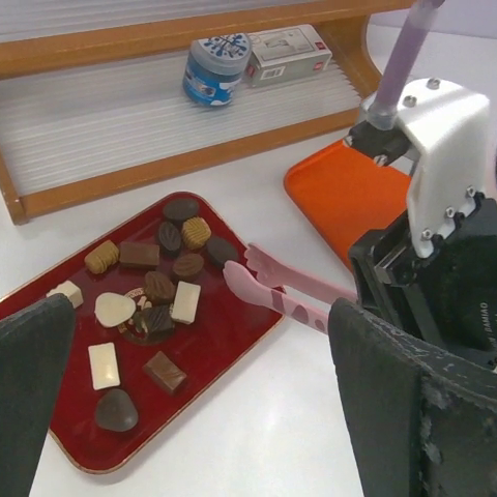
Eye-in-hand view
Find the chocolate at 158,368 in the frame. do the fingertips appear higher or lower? higher
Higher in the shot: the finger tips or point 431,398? the finger tips
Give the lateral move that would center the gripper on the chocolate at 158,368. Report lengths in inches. left by 1.7 in
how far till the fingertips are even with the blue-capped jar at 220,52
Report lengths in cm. 37.0 cm
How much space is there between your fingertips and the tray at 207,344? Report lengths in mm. 272 mm
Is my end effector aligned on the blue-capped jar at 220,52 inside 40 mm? no
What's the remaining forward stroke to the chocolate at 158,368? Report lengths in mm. 82 mm
